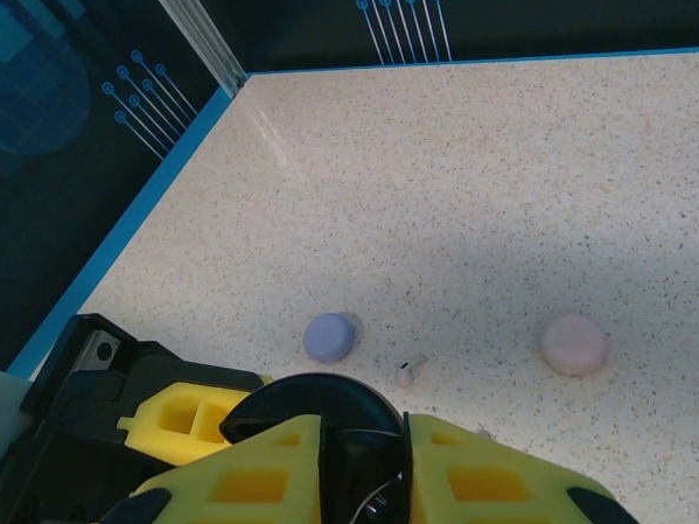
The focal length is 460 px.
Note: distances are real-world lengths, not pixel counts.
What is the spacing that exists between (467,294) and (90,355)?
0.337 metres

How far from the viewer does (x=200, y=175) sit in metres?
0.714

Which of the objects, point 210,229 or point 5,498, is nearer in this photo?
point 5,498

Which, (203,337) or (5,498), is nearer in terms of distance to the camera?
(5,498)

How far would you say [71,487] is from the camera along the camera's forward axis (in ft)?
0.423

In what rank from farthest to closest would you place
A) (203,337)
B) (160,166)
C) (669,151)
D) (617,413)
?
(160,166) > (203,337) > (669,151) > (617,413)

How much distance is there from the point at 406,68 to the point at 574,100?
0.251 m

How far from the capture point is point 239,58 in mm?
856

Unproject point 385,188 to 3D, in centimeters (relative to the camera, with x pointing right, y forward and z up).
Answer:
(4.3, 54.2, 8.7)

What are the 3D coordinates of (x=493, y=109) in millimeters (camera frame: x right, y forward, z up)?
(172, 546, 183)

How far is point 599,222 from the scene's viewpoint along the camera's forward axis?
0.413 metres

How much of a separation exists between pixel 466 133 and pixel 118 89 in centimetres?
54.7

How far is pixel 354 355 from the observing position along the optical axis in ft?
1.429

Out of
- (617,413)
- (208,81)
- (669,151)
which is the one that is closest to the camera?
(617,413)

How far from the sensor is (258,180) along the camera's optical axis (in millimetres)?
648

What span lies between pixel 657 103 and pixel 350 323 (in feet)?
1.266

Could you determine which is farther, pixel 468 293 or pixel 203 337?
pixel 203 337

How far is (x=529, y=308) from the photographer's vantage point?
0.393 metres

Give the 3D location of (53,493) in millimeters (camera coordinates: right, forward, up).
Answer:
(-81, 124, -63)

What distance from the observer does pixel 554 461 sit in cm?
32.3

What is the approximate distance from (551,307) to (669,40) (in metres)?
0.365

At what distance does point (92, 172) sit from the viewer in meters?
0.712

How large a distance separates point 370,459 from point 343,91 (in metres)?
0.669
